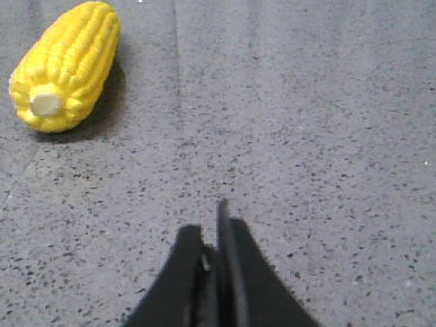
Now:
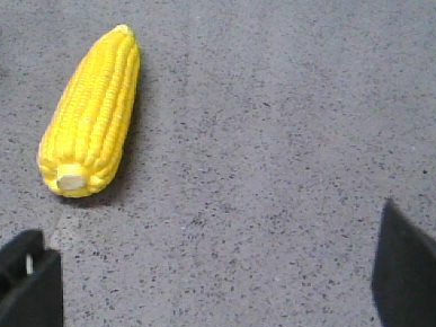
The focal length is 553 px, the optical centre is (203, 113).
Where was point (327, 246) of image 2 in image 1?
[335, 149]
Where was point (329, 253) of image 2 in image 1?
[338, 154]
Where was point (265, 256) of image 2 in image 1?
[267, 162]
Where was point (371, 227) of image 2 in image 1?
[381, 132]
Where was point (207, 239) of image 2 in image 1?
[201, 155]
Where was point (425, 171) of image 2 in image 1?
[432, 89]
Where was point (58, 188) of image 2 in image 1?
[32, 117]
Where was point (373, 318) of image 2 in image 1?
[397, 200]
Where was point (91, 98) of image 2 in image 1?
[66, 34]
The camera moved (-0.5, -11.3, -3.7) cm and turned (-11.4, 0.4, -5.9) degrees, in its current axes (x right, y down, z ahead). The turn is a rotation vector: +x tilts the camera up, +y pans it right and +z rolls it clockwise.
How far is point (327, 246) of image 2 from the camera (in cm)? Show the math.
In image 1: (335, 149)
Lens distortion: small
With the camera's turn undone = (335, 149) rotated by (11.4, -0.4, 5.9) degrees = (333, 52)
Parallax in y = 52 - 246 = -194 px
Pixels from centre = 52 - 113 = -61 px
Depth = (focal length * move down - pixels from centre * move ahead) / parallax = (553 * (-11.3) - (-61) * (-3.7)) / (-194) = (-6248.9 - 225.7) / (-194) = -6474.6 / (-194) = 33.4 cm
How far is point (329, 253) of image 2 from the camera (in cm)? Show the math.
In image 1: (338, 154)
Lens distortion: small
With the camera's turn undone = (338, 154) rotated by (11.4, -0.4, 5.9) degrees = (335, 57)
Parallax in y = 57 - 253 = -196 px
Pixels from centre = 57 - 113 = -56 px
Depth = (focal length * move down - pixels from centre * move ahead) / parallax = (553 * (-11.3) - (-56) * (-3.7)) / (-196) = (-6248.9 - 207.2) / (-196) = -6456.1 / (-196) = 32.9 cm
